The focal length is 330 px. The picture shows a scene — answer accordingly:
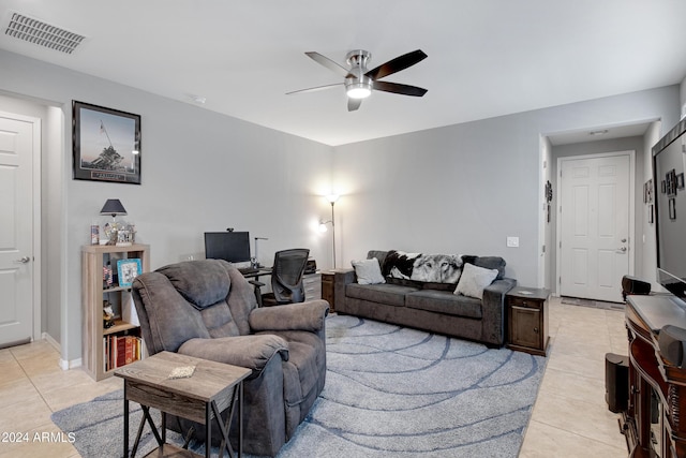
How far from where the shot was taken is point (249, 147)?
458cm

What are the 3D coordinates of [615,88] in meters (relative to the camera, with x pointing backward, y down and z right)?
(-3.45, -1.47, 2.85)

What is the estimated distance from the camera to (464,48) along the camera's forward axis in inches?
104

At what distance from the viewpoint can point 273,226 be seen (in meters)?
4.93

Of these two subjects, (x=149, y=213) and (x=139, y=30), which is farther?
(x=149, y=213)

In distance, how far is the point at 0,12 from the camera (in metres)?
2.20

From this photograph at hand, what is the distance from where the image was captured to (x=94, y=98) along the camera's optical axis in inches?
123

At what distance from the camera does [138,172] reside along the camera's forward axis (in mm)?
3420

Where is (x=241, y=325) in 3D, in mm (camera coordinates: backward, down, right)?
(-2461, 719, -755)

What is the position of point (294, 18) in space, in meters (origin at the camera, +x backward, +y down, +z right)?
(-2.26, -1.44, -0.33)

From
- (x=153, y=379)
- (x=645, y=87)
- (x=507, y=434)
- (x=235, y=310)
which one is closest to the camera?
(x=153, y=379)

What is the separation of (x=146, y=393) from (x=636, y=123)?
5.03 m

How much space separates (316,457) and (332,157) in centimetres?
493

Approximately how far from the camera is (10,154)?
11.6ft

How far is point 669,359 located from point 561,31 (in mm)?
2394

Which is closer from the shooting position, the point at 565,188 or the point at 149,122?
the point at 149,122

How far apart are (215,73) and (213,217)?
173 cm

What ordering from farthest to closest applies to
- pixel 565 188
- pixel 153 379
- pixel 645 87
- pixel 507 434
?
1. pixel 565 188
2. pixel 645 87
3. pixel 507 434
4. pixel 153 379

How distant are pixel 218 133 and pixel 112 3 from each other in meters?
2.10

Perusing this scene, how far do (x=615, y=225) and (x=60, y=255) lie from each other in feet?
23.8

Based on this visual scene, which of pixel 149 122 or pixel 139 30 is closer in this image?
pixel 139 30

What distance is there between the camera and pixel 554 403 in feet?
7.94

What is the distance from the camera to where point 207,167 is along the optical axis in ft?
13.3
